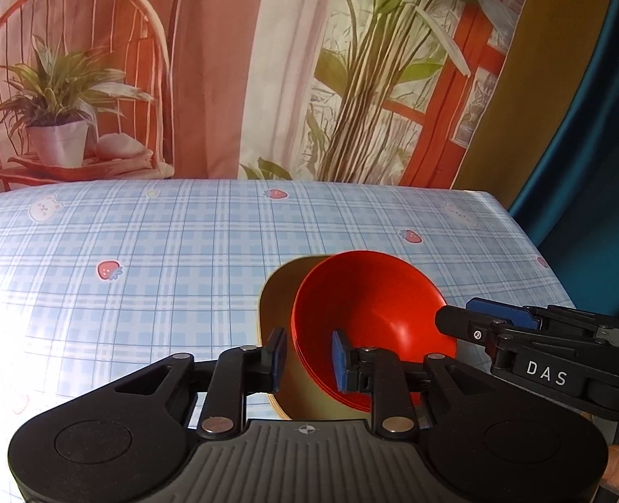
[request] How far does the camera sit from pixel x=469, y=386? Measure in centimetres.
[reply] 7.4cm.
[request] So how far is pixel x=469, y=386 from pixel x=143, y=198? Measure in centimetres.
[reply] 35.5cm.
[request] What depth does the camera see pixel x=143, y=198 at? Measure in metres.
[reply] 0.317m.
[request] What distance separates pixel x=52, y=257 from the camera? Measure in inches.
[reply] 8.8in.
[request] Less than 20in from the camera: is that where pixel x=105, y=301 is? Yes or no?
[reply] Yes.
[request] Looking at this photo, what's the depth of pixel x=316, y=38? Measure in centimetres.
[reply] 32.9cm.
